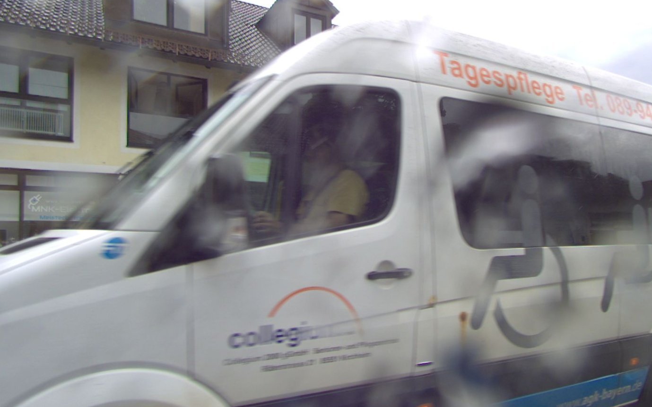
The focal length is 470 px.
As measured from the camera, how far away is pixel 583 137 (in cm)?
312

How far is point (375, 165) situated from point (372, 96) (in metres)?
0.54

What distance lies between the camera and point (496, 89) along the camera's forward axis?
2.64 meters

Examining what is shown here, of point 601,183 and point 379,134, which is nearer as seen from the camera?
point 379,134

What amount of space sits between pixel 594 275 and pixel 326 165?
1.89 m

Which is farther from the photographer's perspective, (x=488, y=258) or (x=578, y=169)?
(x=578, y=169)

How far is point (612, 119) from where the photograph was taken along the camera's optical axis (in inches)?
126

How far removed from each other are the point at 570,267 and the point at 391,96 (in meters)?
1.42

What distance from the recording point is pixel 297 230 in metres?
1.99

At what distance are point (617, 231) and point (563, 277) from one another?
0.50 meters

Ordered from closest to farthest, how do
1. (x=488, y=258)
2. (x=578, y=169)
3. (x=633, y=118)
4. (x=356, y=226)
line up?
(x=356, y=226) → (x=488, y=258) → (x=578, y=169) → (x=633, y=118)

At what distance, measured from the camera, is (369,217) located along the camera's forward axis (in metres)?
2.05

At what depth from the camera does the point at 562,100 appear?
295 cm

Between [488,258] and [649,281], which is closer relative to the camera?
[488,258]

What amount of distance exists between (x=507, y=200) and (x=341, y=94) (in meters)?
1.12

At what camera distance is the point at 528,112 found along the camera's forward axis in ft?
8.84

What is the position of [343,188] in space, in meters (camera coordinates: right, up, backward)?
(0.08, 0.06, -2.13)

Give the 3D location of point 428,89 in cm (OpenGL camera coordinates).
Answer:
(54, 57, -243)

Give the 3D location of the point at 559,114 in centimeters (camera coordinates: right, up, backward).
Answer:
(146, 53, -290)

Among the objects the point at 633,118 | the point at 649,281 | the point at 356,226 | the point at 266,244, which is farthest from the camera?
the point at 633,118

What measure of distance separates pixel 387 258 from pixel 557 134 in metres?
1.32

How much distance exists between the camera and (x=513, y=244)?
253 cm

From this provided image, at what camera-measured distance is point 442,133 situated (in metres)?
2.39
